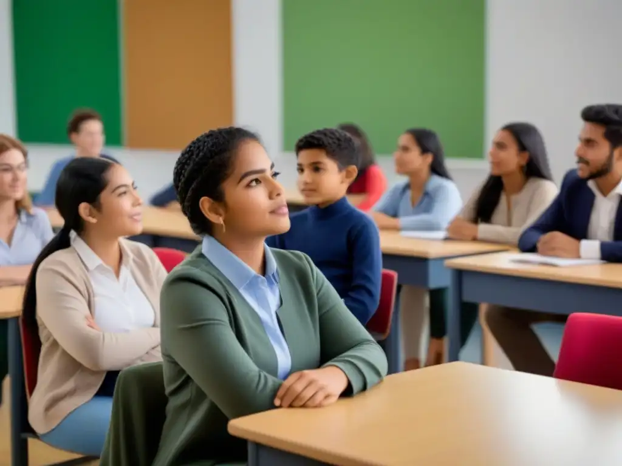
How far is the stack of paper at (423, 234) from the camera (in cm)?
473.8
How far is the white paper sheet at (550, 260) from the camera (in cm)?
375.2
